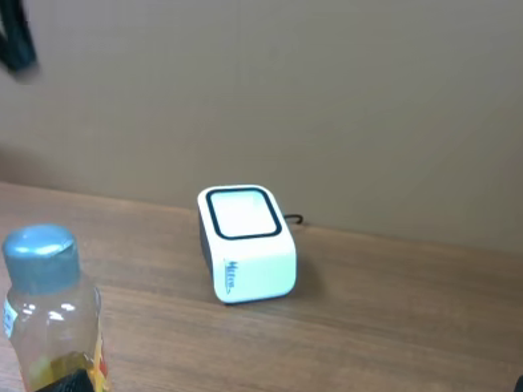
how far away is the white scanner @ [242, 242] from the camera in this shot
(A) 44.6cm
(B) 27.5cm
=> A
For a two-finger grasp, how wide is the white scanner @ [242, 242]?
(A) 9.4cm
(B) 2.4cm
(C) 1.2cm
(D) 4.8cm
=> A
